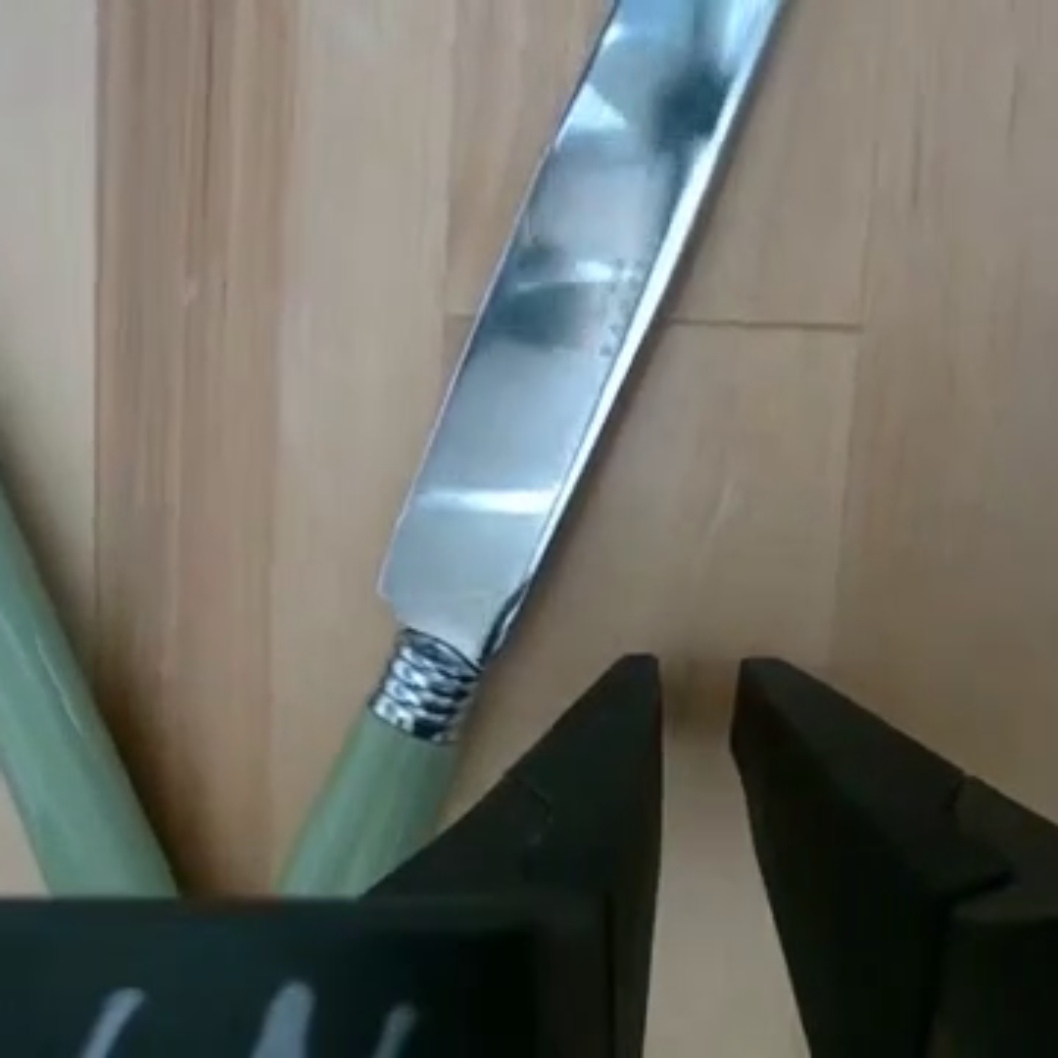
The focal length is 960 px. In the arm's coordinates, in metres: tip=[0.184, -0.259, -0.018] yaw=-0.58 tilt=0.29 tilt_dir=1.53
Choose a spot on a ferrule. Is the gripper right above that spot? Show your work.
Ferrule: pixel (430, 683)
Spot straight below the gripper: (695, 704)
Gap right in the picture ≈ -0.024 m
Gap up in the picture ≈ 0.007 m
Picture right, in the arm's axes = (cos(yaw), sin(yaw)) = (cos(-0.58), sin(-0.58)) = (0.836, -0.548)
Picture up, in the arm's axes = (-sin(yaw), cos(yaw)) = (0.548, 0.836)
Move = gap right × picture right + gap up × picture up = -0.024 × (0.836, -0.548) + 0.007 × (0.548, 0.836) = (-0.016, 0.019) m
New position = tip + move = (0.184, -0.259) + (-0.016, 0.019) = (0.168, -0.240) m
Length of the move = √((-0.016)² + 0.019²) = 0.025 m
Lined up (within 0.02 m)? 0.025 ≥ 0.02, so no
